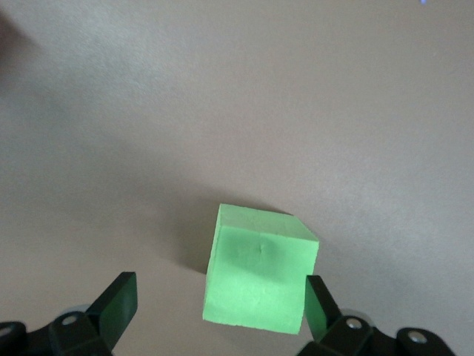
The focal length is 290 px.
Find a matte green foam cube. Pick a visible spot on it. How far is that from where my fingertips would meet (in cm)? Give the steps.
Where the fingertips would meet: at (221, 289), depth ≈ 16.4 cm
Matte green foam cube: at (264, 252), depth ≈ 16.5 cm
Forward = object depth - fingertip depth = 16.5 - 16.4 = 0.1 cm
Right of the fingertips ≈ 2.5 cm
Down from the fingertips ≈ -2.1 cm
Distance = sqrt(forward^2 + right^2 + down^2) = sqrt(0.1^2 + 2.5^2 + (-2.1)^2) = 3.3 cm
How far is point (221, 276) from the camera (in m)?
0.166
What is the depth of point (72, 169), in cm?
21.5
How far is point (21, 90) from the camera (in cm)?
20.7
